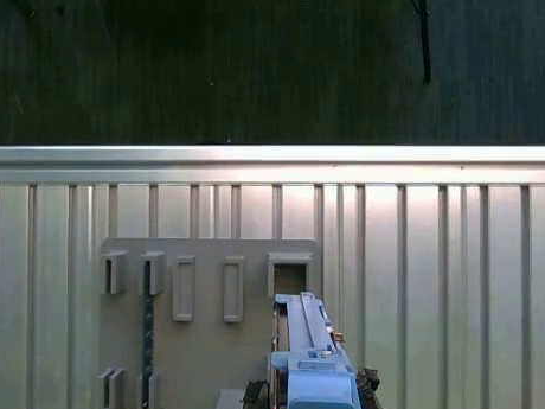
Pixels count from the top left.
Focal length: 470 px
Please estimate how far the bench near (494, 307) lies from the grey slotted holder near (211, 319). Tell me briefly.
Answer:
It's about 0.27 m.
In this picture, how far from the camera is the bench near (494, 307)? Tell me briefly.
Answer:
I'd estimate 0.44 m.
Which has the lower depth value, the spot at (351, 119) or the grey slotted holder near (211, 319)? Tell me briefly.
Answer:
The grey slotted holder near (211, 319) is the nearer one.
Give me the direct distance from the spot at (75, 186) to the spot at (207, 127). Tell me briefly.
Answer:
0.83 m
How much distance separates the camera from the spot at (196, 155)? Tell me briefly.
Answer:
That's 0.45 m.
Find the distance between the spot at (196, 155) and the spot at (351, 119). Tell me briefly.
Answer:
Best guess: 0.88 m.
